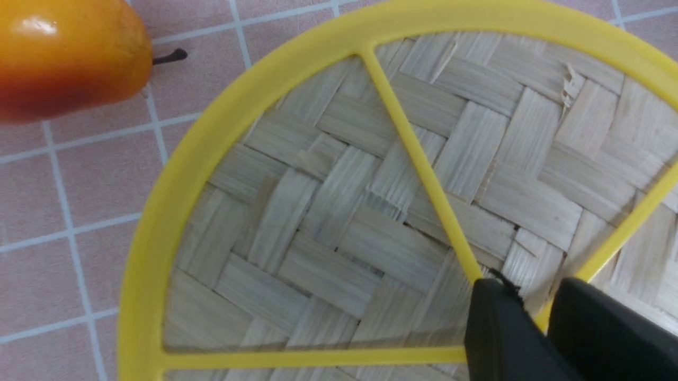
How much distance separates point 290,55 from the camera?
0.140 metres

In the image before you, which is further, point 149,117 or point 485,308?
point 149,117

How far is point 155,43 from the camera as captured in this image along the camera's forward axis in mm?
234

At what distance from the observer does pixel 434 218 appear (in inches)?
5.18

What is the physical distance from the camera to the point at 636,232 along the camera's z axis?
0.131m

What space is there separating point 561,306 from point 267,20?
7.74 inches

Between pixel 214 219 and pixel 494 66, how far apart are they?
0.091 metres

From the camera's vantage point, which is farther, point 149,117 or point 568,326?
point 149,117

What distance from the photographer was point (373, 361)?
0.128 meters

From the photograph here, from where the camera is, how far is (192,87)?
235 millimetres

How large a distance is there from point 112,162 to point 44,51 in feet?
0.218

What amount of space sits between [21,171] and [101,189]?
0.037 m

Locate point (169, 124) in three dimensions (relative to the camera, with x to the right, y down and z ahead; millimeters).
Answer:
(-84, -35, 232)

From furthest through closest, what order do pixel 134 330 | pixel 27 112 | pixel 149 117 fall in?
pixel 149 117 > pixel 27 112 > pixel 134 330

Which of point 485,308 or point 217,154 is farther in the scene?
point 217,154

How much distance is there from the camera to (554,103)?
0.136 metres

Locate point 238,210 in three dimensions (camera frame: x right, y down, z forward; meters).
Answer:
(-0.029, 0.004, 0.136)

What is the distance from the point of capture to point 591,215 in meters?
0.132

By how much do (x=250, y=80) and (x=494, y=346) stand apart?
97 millimetres

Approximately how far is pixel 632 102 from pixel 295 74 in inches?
3.77

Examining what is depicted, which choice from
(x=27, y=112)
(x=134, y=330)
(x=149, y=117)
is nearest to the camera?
(x=134, y=330)

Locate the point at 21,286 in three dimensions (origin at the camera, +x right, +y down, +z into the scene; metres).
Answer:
(-0.148, 0.042, 0.222)

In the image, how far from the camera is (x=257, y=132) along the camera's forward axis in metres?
0.139
